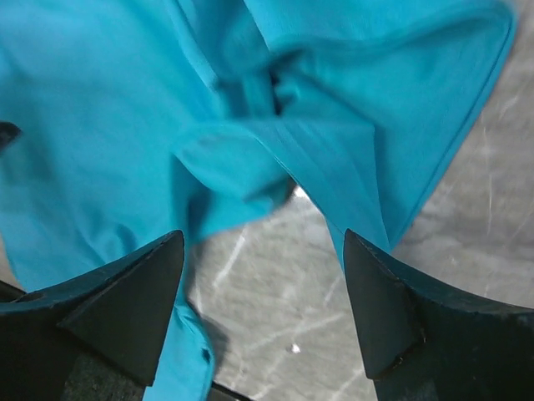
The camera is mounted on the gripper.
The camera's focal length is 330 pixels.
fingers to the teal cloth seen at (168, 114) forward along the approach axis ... 12.3 centimetres
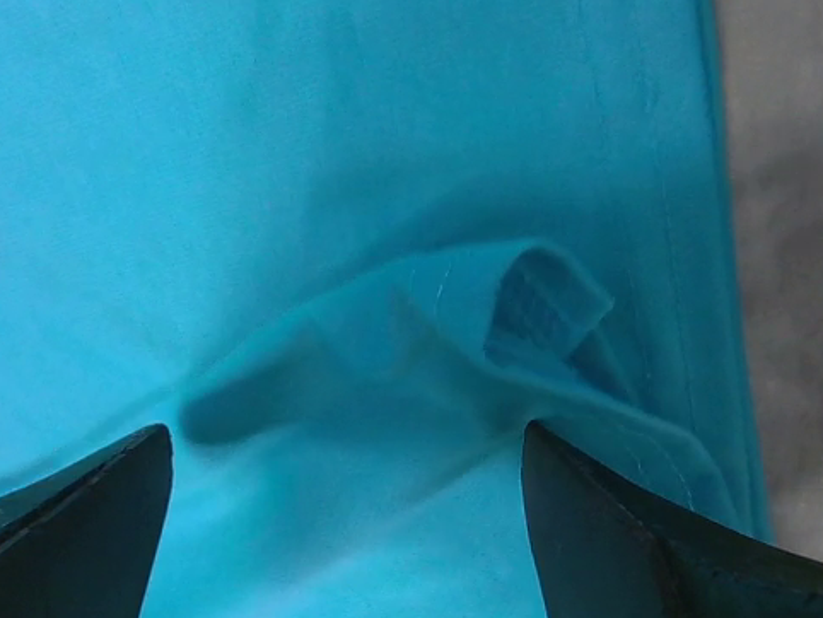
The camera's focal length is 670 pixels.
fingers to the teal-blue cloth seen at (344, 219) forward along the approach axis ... 2.8 centimetres
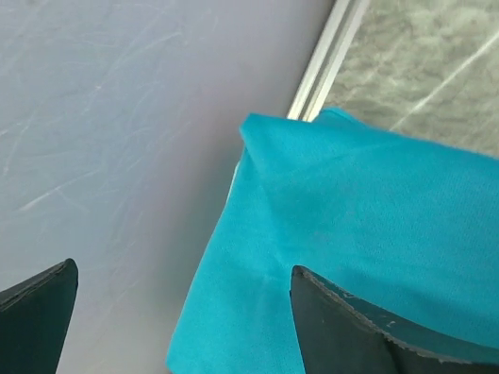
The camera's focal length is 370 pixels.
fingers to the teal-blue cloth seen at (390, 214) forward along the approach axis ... 4.7 centimetres
